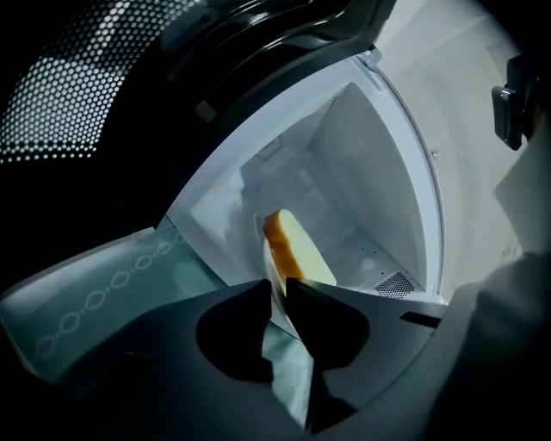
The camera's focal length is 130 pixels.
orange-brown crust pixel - 282,246
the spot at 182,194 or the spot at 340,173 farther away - the spot at 340,173
